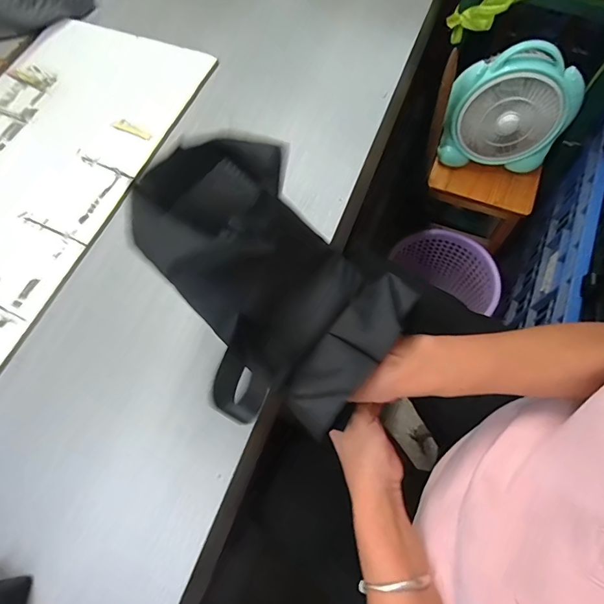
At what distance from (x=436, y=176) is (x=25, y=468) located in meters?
0.884

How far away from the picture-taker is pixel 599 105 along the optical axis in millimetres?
949

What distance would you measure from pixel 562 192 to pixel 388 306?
914 millimetres

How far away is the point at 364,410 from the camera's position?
0.391 meters

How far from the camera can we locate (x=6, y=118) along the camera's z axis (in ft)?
1.982

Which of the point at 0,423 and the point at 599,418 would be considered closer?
the point at 599,418

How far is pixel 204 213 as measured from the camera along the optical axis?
0.349 meters

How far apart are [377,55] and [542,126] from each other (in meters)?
0.349

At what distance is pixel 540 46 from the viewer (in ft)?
2.279

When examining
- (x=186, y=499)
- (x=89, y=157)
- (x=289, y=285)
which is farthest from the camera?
(x=89, y=157)

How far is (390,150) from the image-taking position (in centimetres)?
94.4

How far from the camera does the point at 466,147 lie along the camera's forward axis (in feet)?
2.804

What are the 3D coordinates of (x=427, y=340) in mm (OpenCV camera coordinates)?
(114, 35, 370)

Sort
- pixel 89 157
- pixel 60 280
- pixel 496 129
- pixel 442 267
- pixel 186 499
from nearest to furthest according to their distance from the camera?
pixel 186 499, pixel 60 280, pixel 89 157, pixel 496 129, pixel 442 267

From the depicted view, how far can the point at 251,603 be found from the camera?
89.8 cm

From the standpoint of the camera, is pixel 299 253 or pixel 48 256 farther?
pixel 48 256

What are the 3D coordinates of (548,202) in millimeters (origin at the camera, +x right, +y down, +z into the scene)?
(636, -257, 1048)

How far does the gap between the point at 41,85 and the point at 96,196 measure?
0.795 feet

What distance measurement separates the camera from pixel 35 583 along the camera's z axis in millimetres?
384

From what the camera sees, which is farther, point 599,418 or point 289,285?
point 289,285

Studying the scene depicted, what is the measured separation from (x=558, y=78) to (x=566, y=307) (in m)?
0.404

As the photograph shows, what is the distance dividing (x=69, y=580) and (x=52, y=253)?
0.364m

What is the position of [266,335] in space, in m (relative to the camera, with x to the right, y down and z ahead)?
(-0.030, 0.028, 0.344)
